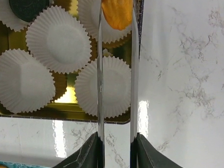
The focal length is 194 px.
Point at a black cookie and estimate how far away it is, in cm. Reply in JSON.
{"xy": [28, 3], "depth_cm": 22.7}
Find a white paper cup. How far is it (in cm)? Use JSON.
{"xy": [111, 87], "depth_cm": 23.4}
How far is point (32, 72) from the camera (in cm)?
23.4
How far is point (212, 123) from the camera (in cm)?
27.7
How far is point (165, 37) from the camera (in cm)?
25.4
